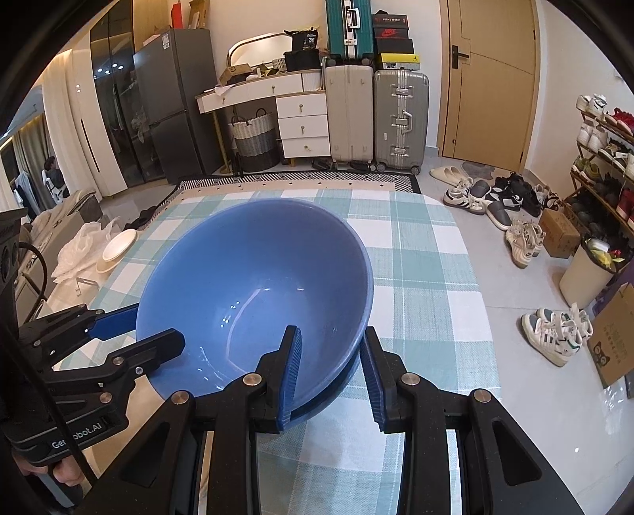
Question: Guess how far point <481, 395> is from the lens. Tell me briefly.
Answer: The depth is 0.06 m.

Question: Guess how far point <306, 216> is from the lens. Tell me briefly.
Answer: The depth is 0.18 m.

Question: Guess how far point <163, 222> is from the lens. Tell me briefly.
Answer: The depth is 0.49 m.

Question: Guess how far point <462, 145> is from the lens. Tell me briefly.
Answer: The depth is 1.69 m.

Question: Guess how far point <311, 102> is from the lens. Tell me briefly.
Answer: The depth is 1.29 m.

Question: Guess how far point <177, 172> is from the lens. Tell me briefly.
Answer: The depth is 1.75 m.

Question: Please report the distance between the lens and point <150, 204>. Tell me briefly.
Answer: The depth is 1.67 m.

